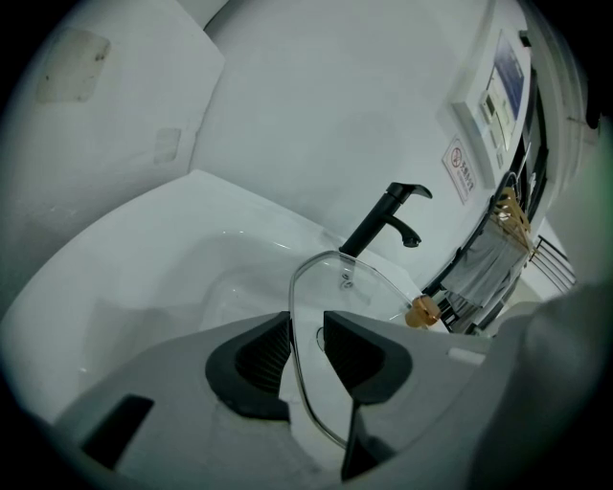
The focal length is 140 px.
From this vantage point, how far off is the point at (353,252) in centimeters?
29.4 centimetres

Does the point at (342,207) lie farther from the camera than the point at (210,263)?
Yes

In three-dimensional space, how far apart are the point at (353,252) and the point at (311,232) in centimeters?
9.8 centimetres

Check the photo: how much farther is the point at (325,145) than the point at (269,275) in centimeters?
5.2 centimetres

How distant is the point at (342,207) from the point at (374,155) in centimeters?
14.7 centimetres

